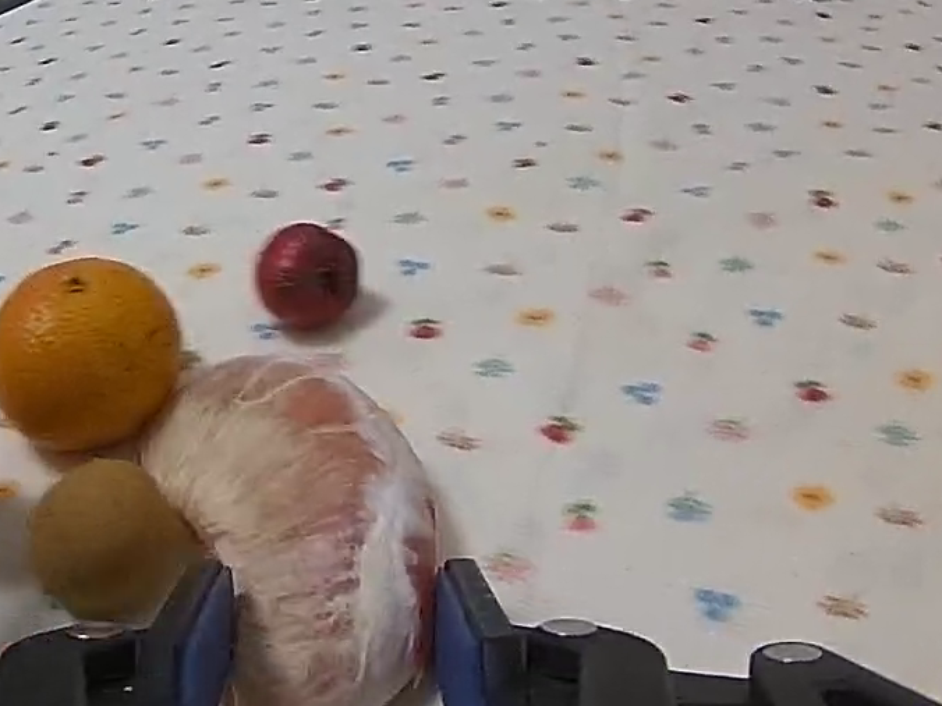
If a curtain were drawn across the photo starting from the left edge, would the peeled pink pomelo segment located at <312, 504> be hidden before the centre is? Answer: yes
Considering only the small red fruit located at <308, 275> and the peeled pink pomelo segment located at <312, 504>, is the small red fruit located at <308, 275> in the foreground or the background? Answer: the background
